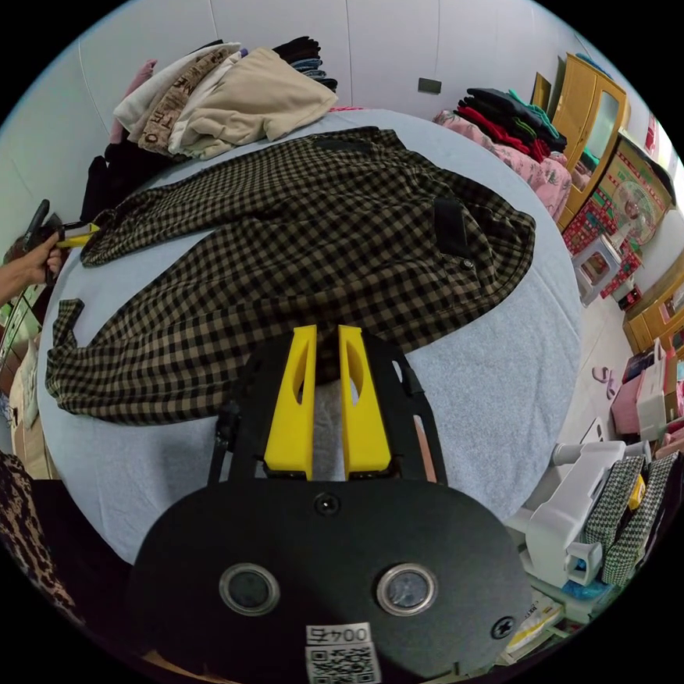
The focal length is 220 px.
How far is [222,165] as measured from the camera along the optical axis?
39.2 centimetres

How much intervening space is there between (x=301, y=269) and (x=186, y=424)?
0.217 metres

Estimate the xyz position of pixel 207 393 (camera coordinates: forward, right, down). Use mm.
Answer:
(191, -136, 53)

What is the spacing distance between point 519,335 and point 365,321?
0.657 ft

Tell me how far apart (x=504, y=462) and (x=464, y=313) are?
0.554 ft

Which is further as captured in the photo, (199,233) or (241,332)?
(199,233)

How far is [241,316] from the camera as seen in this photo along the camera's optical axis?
0.670ft

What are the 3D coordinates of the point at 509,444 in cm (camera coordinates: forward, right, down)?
(17.7, 17.9, 10.8)

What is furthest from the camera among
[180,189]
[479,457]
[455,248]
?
[180,189]

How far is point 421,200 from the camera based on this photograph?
10.06 inches

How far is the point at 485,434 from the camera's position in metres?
0.184

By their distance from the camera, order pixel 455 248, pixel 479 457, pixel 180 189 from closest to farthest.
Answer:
pixel 479 457 → pixel 455 248 → pixel 180 189

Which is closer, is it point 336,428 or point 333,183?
point 336,428

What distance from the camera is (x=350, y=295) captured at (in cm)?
21.2

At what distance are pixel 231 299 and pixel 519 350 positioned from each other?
13.95 inches

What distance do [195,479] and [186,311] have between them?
0.660 ft

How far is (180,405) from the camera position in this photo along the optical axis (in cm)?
18.0

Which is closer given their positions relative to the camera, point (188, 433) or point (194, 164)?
point (188, 433)

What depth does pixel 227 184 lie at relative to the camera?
36.1 centimetres

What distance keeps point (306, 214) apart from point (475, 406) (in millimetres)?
332

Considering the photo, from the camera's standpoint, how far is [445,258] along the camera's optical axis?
0.819 feet

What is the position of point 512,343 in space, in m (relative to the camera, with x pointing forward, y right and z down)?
(0.219, 0.208, 0.002)

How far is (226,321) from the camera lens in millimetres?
204
